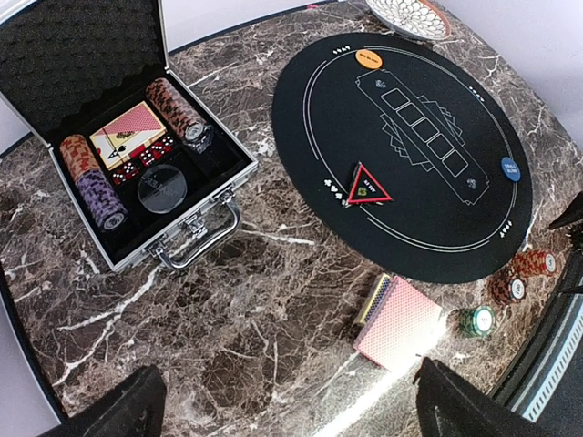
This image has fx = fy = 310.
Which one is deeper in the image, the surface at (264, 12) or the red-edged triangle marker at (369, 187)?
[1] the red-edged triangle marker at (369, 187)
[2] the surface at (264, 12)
[2] the surface at (264, 12)
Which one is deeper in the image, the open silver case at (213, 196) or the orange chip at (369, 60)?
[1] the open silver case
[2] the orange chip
[2] the orange chip
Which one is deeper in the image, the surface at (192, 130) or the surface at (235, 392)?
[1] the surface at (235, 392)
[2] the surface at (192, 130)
[2] the surface at (192, 130)
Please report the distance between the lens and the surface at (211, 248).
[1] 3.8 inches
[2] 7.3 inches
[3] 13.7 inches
[3] 13.7 inches
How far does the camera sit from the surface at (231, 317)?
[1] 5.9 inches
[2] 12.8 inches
[2] 12.8 inches
